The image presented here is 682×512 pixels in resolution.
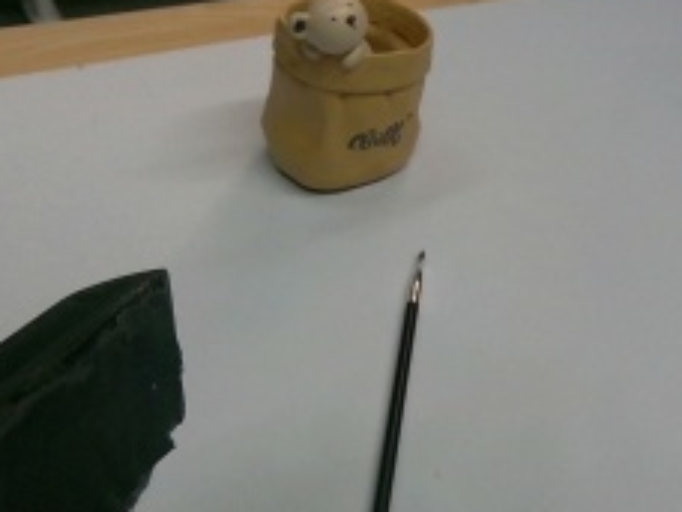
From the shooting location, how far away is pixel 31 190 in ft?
1.09

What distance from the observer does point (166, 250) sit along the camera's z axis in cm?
31.2

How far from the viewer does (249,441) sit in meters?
0.24

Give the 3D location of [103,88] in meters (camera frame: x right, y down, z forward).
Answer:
(-0.136, -0.097, 0.404)

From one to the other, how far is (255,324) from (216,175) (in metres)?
0.10

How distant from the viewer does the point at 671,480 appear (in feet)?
0.79

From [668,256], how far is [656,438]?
0.404 feet

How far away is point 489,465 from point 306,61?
0.643ft

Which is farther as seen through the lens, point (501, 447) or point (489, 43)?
point (489, 43)

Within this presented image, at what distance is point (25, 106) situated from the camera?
383 millimetres

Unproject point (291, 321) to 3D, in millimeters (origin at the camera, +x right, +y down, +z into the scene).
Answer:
(-20, 28, 286)

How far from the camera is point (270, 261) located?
310 mm

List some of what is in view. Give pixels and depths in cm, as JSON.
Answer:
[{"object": "brush", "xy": [396, 402], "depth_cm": 25.6}, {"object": "pot", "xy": [348, 94], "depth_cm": 31.3}]

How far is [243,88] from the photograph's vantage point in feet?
1.37

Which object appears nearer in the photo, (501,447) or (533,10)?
(501,447)

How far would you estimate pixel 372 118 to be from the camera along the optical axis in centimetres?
32.5

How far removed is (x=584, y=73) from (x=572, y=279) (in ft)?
0.76
